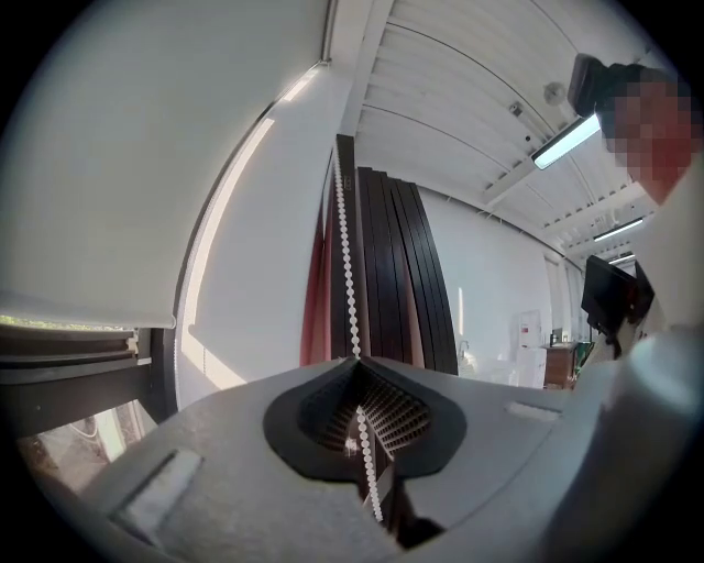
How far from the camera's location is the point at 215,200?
0.286 m

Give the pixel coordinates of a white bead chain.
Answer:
[345,253]

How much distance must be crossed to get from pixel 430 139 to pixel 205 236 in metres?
1.874

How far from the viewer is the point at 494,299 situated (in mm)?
1605

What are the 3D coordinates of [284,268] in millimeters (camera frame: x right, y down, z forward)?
(-124, -18, 290)

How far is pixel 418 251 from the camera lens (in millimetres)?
525

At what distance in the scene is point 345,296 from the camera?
0.337 meters

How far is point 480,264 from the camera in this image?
167.4 centimetres

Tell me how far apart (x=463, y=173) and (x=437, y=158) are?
1.292 feet

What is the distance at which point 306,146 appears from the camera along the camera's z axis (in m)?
0.366

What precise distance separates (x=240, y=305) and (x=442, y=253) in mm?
1787

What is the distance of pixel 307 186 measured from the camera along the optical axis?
342 mm

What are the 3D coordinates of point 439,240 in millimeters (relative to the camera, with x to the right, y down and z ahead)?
(930, -412, 1627)

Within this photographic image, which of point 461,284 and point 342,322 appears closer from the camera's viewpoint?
point 342,322

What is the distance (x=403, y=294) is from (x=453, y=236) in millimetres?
1645

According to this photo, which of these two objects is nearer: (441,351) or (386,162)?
(441,351)

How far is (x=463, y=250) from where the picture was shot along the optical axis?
1.668 metres

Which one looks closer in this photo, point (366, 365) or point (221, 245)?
point (366, 365)
